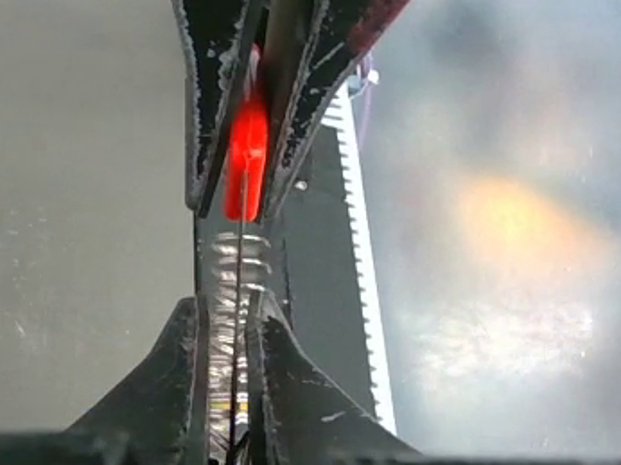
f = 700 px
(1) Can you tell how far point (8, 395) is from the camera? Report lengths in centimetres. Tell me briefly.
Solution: 36.8cm.
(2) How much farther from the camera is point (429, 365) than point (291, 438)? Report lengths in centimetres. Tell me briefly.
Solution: Roughly 41.2cm farther from the camera.
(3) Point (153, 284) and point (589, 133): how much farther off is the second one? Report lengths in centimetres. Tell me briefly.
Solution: 23.9cm farther.
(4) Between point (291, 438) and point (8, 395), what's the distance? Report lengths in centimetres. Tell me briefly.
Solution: Somewhere around 34.0cm.
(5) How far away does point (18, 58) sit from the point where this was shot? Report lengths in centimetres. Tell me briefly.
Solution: Depth: 45.6cm.
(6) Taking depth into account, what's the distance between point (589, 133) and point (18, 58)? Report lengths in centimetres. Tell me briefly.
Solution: It comes to 50.1cm.
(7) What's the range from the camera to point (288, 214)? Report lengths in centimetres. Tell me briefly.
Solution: It's 49.1cm away.
